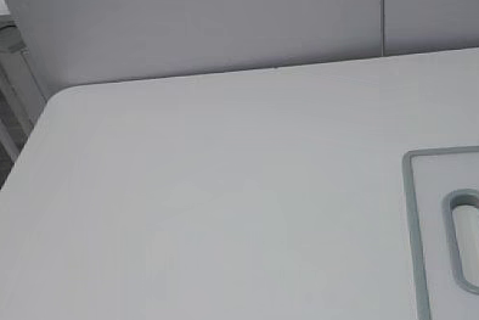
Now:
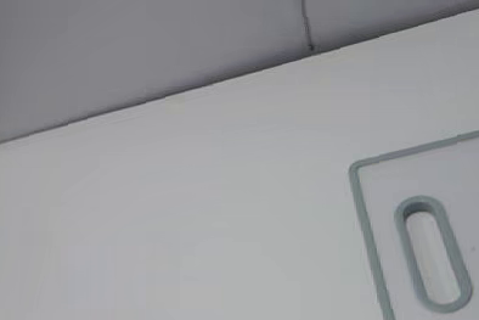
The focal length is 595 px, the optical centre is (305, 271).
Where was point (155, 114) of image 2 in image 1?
[224, 83]
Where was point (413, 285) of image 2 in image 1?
[452, 266]
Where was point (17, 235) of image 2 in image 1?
[72, 165]
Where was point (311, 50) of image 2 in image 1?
[384, 52]
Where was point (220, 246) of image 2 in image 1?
[266, 204]
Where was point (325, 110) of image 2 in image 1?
[389, 103]
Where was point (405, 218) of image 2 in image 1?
[452, 208]
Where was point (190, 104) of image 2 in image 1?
[259, 79]
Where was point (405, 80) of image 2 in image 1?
[471, 90]
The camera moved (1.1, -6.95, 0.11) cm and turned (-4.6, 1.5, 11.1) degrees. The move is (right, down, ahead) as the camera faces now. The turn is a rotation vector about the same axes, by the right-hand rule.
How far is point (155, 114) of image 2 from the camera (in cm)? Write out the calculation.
Match in image 1: (224, 83)
Lens distortion: small
Corrected for the turn = (224, 83) rotated by (4.6, -1.5, -11.1) degrees = (165, 50)
Parallax in y = 50 - 114 = -64 px
Pixels from centre = 50 - 271 = -221 px
Depth = (focal length * move down - pixels from centre * move ahead) / parallax = (595 * (-6.95) - (-221) * 0.11) / (-64) = (-4135.25 - (-24.31)) / (-64) = -4110.94 / (-64) = 64.2 cm
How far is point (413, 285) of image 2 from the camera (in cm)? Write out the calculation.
Match in image 1: (452, 266)
Lens distortion: small
Corrected for the turn = (452, 266) rotated by (4.6, -1.5, -11.1) degrees = (428, 192)
Parallax in y = 192 - 285 = -93 px
Pixels from centre = 192 - 271 = -79 px
Depth = (focal length * move down - pixels from centre * move ahead) / parallax = (595 * (-6.95) - (-79) * 0.11) / (-93) = (-4135.25 - (-8.69)) / (-93) = -4126.56 / (-93) = 44.4 cm
